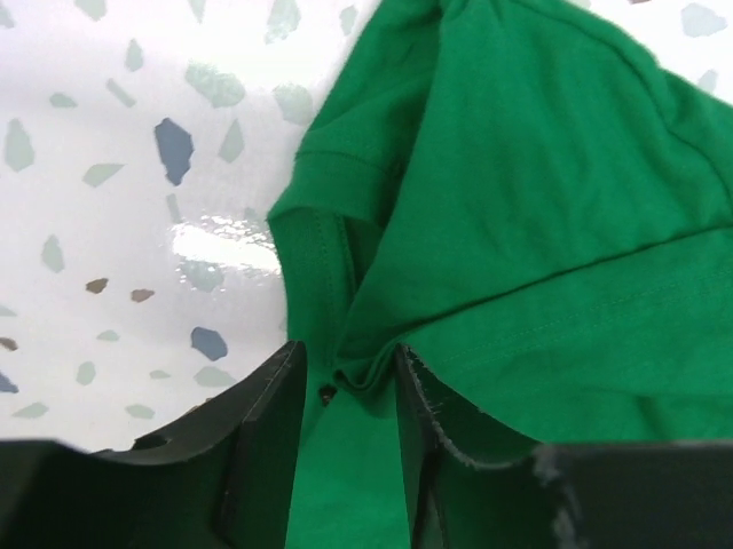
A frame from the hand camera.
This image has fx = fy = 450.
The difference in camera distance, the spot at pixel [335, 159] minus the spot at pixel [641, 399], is -0.044 metres.
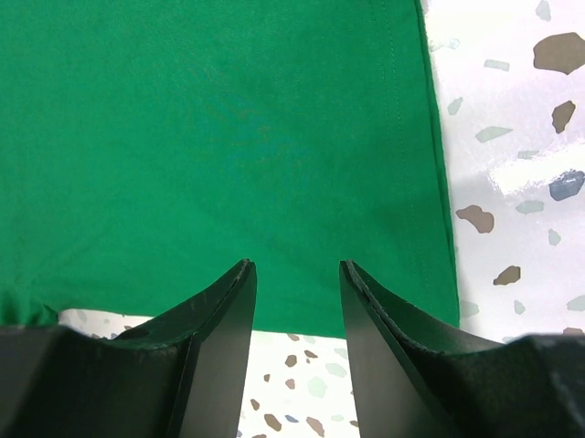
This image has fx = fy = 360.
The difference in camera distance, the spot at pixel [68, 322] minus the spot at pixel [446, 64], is 0.207 metres.
